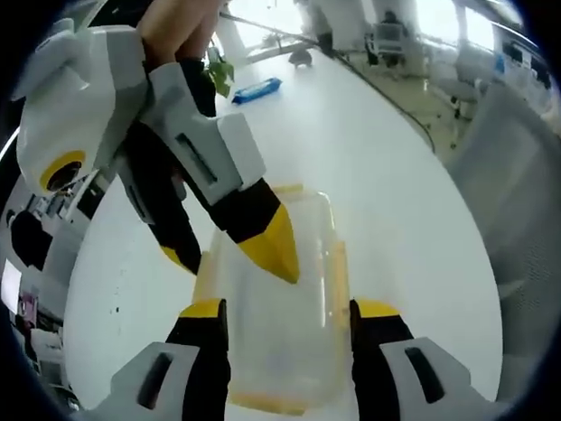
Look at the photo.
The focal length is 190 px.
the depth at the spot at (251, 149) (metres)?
0.076 metres.

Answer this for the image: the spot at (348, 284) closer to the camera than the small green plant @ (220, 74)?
Yes.

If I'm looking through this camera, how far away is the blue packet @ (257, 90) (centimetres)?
55.6 centimetres.

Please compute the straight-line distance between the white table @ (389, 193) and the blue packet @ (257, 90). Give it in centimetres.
55.7 centimetres.

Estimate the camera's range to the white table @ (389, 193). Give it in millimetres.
218 millimetres.

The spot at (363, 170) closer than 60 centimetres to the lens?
Yes.

